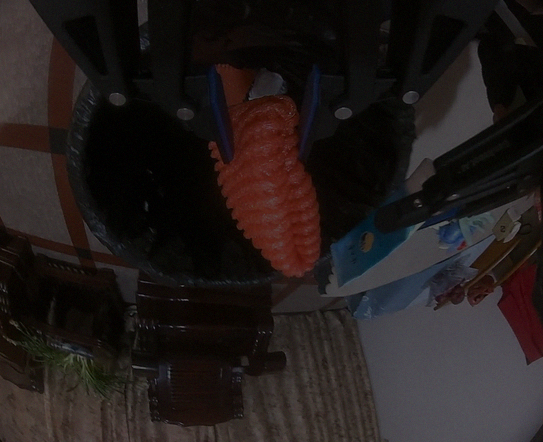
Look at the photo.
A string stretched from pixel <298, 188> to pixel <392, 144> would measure 13.1 centimeters.
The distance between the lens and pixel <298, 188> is 12.6 centimeters.
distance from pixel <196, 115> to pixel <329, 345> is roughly 255.7 centimeters
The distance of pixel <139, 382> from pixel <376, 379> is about 236.2 centimeters.
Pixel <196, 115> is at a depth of 7.7 centimeters.
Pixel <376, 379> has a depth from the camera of 194.7 centimeters.
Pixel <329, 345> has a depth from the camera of 214.2 centimeters.
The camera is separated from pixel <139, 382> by 114.1 centimeters.
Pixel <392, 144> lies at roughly 19.0 centimeters from the camera.
